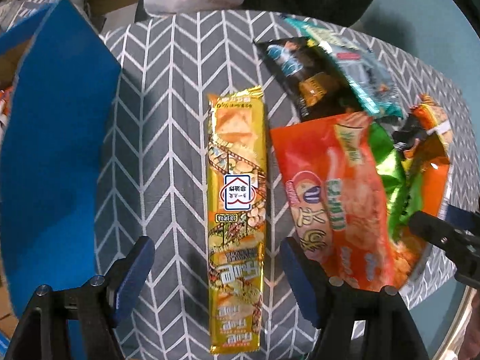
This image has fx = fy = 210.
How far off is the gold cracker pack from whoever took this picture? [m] around 0.133 m
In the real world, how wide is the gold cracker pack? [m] around 0.038 m
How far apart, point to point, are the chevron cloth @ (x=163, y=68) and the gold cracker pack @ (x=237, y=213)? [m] around 0.146 m
